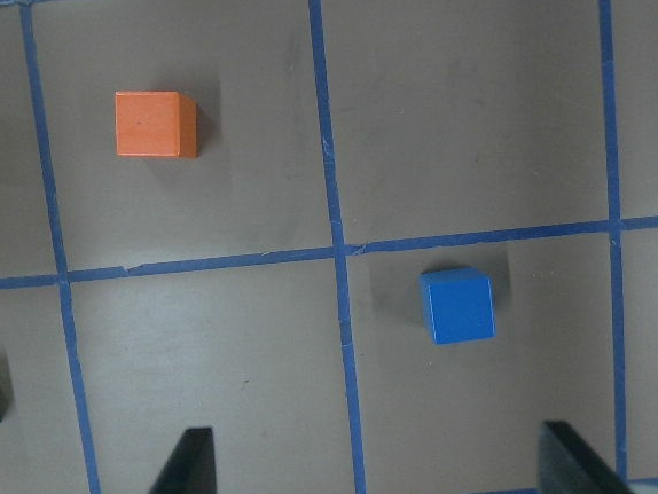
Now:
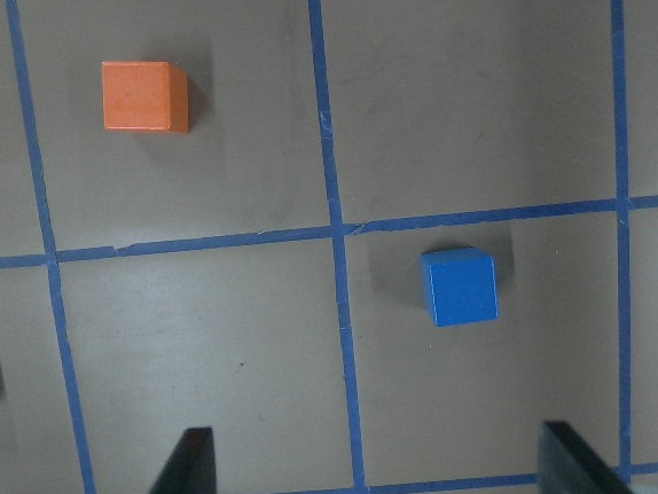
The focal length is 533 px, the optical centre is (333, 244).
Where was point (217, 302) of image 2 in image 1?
[223, 320]
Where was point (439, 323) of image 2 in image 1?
[438, 341]
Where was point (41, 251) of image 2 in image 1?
[54, 271]
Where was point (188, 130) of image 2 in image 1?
[196, 155]
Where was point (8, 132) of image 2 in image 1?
[23, 157]
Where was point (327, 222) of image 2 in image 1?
[329, 243]
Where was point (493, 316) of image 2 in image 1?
[490, 335]
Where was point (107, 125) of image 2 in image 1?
[119, 151]
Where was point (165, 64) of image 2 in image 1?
[175, 94]
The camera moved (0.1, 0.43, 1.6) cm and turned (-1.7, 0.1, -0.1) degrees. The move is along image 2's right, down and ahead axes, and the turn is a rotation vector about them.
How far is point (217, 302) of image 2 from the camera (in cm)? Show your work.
In image 1: (223, 320)
Lens distortion: small
Corrected for the turn = (223, 320) rotated by (1.7, -0.1, 0.1) degrees = (222, 304)
Disparity in x = 222 - 217 = 5 px, too small to triangulate
Depth by eye: about 45.7 cm
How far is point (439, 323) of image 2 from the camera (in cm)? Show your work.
In image 1: (438, 341)
Lens distortion: small
Corrected for the turn = (438, 341) rotated by (1.7, -0.1, 0.1) degrees = (436, 325)
Disparity in x = 436 - 439 = -3 px, too small to triangulate
Depth by eye: about 40.6 cm
